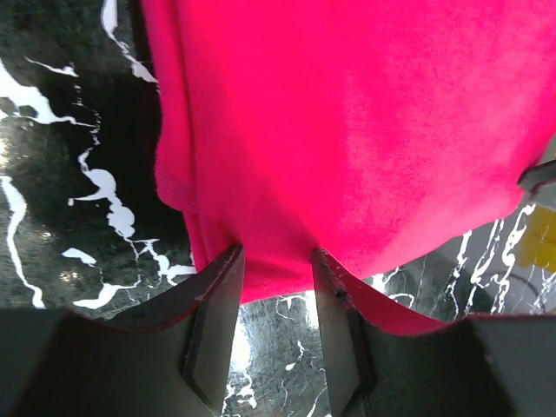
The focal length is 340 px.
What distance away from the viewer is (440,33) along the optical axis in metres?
0.14

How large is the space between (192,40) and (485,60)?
13.5 centimetres

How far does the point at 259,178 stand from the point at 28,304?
95 mm

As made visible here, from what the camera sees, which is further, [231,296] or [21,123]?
[231,296]

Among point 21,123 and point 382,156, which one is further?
point 382,156

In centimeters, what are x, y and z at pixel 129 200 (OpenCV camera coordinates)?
(-5.4, -0.4, 12.1)

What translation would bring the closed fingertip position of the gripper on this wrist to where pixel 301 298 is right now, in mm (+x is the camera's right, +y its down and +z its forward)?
(15, 30, 43)

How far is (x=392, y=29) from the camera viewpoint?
12.7 centimetres

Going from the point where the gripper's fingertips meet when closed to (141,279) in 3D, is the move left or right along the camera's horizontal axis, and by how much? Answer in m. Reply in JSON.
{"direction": "left", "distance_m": 0.054}

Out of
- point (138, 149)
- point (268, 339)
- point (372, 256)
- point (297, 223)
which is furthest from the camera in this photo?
point (268, 339)

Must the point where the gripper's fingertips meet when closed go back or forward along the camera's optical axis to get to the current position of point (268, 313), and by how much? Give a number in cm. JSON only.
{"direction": "forward", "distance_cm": 3.5}

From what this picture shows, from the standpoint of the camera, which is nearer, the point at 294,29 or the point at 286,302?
the point at 294,29

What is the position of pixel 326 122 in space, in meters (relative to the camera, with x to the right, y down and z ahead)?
(0.018, -0.034, 0.130)

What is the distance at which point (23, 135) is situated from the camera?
0.10 meters

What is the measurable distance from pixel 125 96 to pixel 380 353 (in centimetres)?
10.2

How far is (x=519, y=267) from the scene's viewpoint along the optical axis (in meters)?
0.33

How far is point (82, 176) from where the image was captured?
110 mm

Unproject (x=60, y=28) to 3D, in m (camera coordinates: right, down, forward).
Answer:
(-0.060, -0.050, 0.091)

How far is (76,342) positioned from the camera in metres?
0.04

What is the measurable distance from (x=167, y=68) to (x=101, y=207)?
0.05m

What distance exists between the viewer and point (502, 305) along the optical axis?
0.36 metres

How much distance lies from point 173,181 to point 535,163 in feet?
0.73

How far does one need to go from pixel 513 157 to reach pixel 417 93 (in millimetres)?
99

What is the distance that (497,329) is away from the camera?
0.03 meters

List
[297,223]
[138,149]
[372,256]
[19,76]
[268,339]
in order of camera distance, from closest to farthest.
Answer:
[19,76], [138,149], [297,223], [372,256], [268,339]

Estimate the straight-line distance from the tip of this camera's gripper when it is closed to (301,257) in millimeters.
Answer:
13

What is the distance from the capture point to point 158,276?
14.1cm
